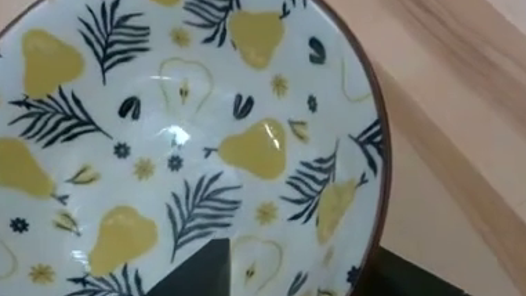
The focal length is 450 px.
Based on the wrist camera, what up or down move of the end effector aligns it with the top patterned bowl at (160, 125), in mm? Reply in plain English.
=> Just 23 mm up.
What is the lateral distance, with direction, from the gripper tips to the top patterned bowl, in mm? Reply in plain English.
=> About 40 mm to the left, I think.
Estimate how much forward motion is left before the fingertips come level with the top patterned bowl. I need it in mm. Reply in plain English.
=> 47 mm from the fingertips.
